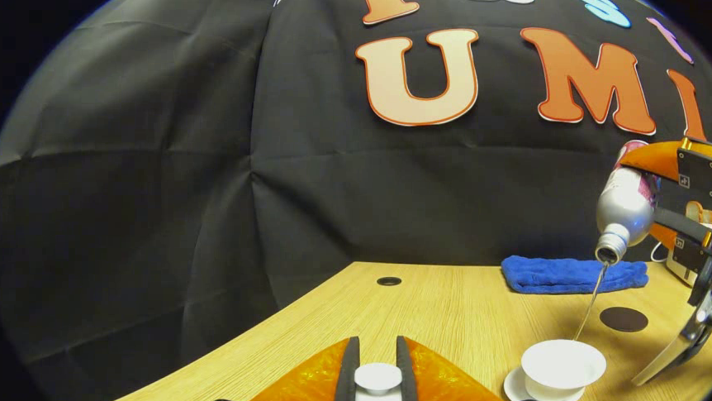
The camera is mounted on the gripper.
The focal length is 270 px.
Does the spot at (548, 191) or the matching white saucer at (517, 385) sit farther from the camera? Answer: The spot at (548, 191) is further away.
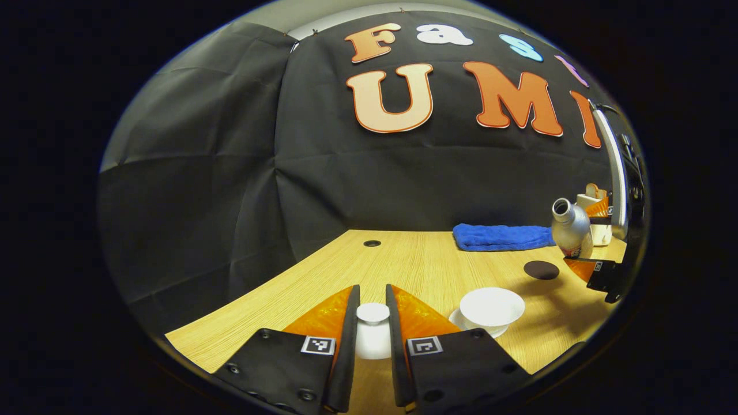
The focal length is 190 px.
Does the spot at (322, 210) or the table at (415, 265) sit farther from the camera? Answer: The spot at (322, 210) is further away.
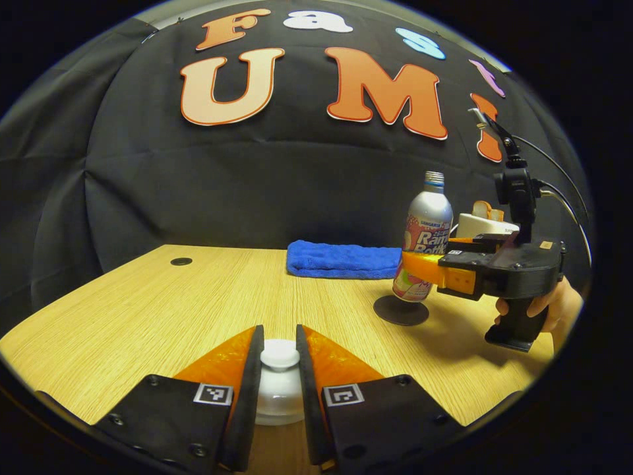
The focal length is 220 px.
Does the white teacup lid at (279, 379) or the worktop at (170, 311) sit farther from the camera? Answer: The worktop is further away.
